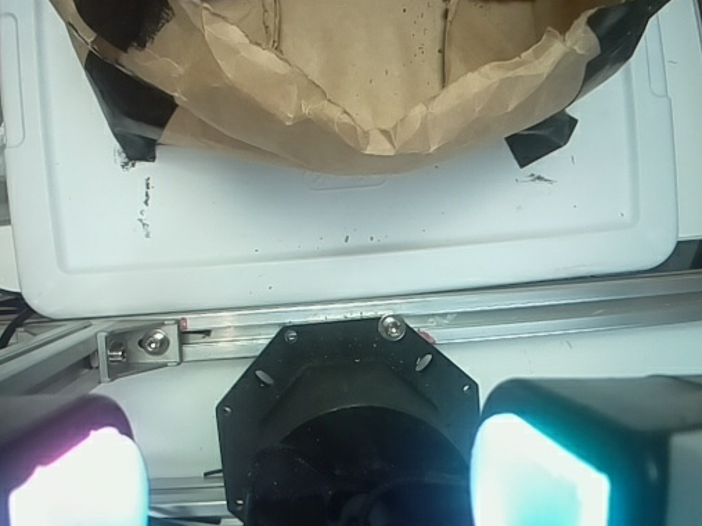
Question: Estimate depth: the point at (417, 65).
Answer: 0.283 m.

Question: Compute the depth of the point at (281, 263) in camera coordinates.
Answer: 0.277 m.

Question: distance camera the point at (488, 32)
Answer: 0.284 m.

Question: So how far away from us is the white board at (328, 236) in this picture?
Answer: 0.279 m.

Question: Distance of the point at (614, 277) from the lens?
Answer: 0.296 m.

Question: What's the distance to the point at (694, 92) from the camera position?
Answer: 0.302 m.

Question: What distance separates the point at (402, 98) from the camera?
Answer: 0.280 m.

